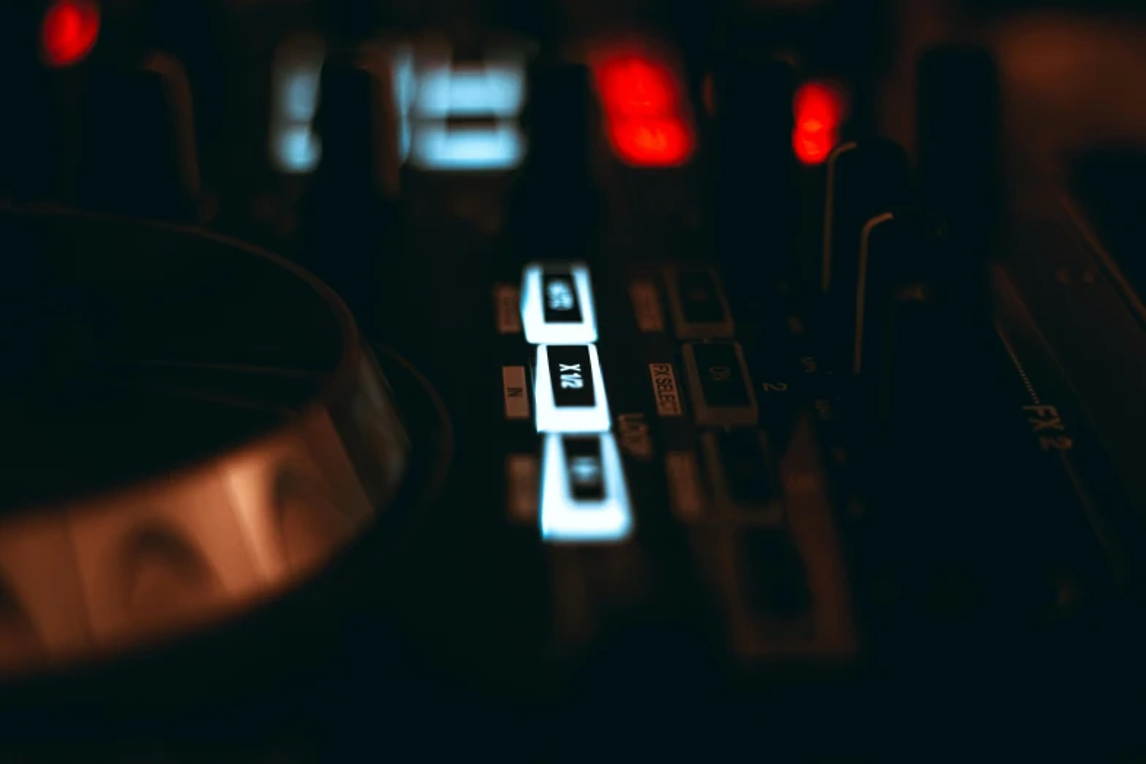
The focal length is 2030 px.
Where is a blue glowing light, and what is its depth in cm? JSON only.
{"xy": [296, 106], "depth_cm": 26.5}
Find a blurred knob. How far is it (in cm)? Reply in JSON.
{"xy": [556, 164], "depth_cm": 23.7}
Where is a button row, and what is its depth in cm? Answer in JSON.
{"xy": [571, 409], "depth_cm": 19.6}
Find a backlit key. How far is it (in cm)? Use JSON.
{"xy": [570, 390], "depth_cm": 19.9}
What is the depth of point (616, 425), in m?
0.195
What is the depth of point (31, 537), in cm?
16.1
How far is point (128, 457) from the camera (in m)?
0.173
